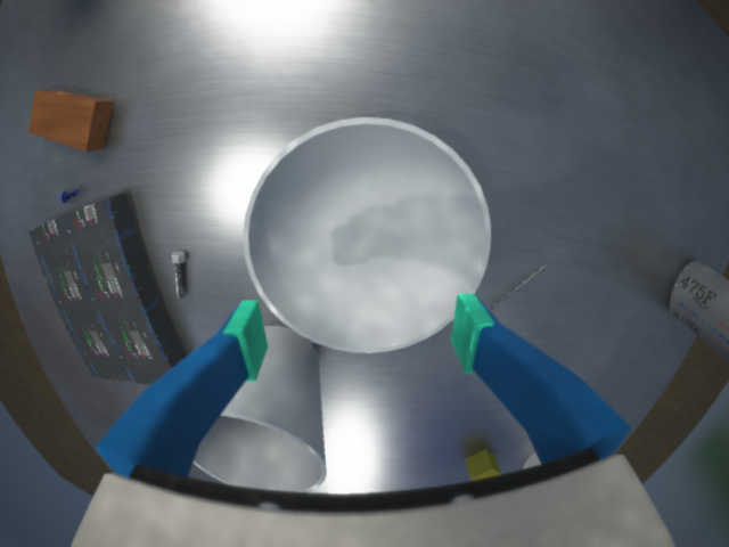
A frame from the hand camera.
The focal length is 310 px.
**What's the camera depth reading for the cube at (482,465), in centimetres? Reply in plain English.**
It's 27.1 cm away.

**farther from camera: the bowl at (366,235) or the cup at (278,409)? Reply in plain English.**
I'd go with the bowl.

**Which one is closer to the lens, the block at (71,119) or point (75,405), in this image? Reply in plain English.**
The block at (71,119).

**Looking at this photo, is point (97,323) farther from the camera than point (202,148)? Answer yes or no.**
yes

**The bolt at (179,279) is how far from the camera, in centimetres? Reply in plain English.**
The camera is 18.9 cm from the bolt at (179,279).

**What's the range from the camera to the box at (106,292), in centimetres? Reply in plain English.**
Close to 17.9 cm.

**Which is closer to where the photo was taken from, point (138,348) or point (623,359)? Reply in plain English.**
The closer one is point (138,348).

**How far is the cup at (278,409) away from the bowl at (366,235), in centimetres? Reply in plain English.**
I get 10.8 cm.

